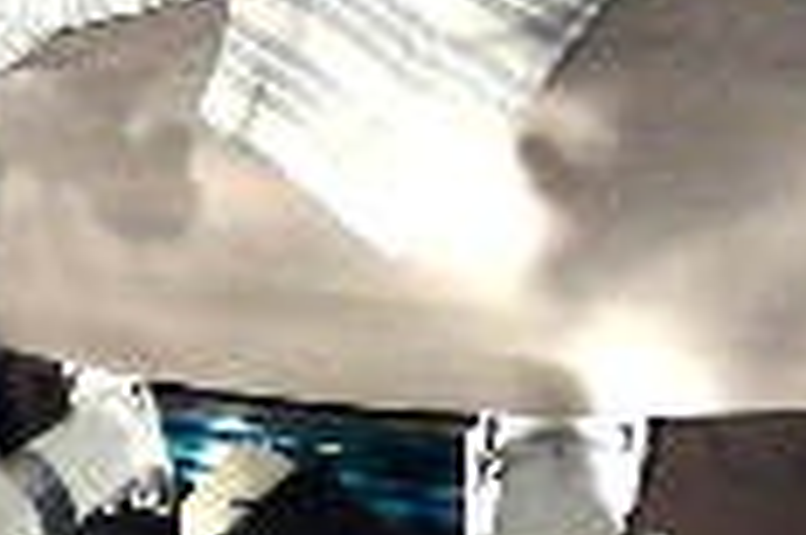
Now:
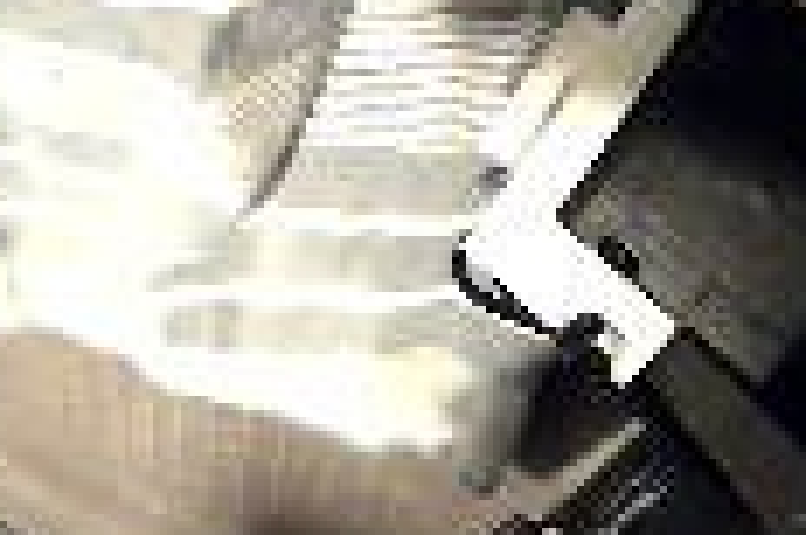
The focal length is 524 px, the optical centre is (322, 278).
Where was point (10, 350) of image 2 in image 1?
[283, 205]
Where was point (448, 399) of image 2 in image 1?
[499, 143]
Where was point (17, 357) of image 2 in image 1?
[287, 208]
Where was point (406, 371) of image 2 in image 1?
[481, 137]
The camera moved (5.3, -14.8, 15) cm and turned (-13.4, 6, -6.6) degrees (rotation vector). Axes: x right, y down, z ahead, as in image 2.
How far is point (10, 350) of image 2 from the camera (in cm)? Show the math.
Match in image 1: (283, 205)
Lens distortion: too large to triangulate
Depth ≈ 15.4 cm
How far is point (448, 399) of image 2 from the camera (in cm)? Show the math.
Match in image 1: (499, 143)
Lens distortion: too large to triangulate
Depth ≈ 10.3 cm
